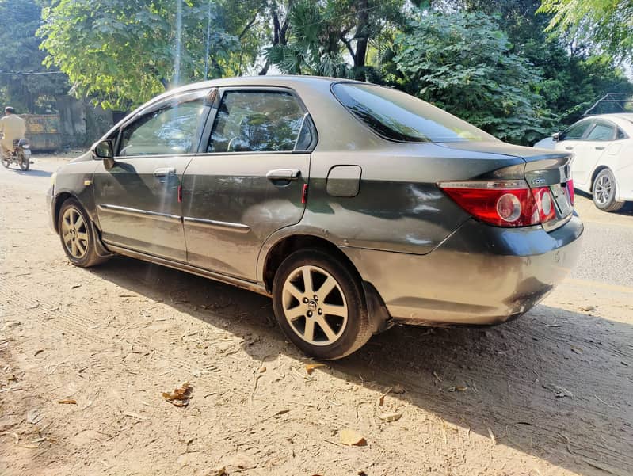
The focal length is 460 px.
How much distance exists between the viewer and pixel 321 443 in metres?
2.06

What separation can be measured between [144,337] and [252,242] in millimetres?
984

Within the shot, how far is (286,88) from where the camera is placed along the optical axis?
2.96 metres

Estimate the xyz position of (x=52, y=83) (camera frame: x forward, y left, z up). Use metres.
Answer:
(25.47, 14.69, 8.60)

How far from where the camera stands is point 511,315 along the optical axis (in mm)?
2236

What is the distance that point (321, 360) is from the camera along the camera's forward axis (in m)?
2.76

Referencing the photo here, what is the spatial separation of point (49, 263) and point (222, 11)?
1712cm

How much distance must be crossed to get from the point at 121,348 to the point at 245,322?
33.0 inches

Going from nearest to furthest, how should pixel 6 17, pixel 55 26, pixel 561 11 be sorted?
pixel 561 11
pixel 55 26
pixel 6 17

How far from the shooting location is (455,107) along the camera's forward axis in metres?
13.2

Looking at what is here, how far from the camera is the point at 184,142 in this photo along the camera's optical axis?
3441mm

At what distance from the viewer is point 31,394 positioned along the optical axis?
7.85ft

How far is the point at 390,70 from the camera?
1511 centimetres

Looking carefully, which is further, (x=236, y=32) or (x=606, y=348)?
(x=236, y=32)

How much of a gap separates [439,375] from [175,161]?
7.71ft

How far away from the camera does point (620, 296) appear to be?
3.89m

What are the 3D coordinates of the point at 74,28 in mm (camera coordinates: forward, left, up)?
(13797, 7290, 6310)

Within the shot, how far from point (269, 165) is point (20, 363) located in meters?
1.88

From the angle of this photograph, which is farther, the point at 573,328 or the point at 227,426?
the point at 573,328

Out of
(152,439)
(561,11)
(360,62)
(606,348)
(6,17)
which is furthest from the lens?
(6,17)

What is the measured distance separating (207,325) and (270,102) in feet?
5.27

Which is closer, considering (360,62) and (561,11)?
(561,11)

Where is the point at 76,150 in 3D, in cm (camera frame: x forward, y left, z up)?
(2320, 1218, 442)
